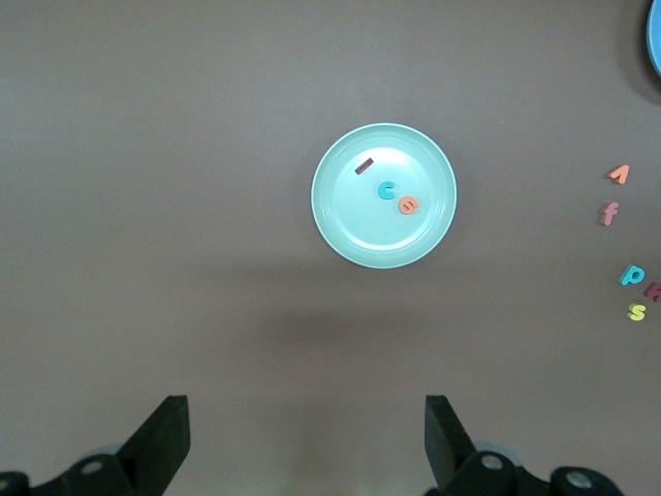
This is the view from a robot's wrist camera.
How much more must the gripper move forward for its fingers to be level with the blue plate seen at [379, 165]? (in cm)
40.3 cm.
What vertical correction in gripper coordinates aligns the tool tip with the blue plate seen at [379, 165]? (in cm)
Up: 14.7 cm.
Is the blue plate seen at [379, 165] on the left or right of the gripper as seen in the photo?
Right.
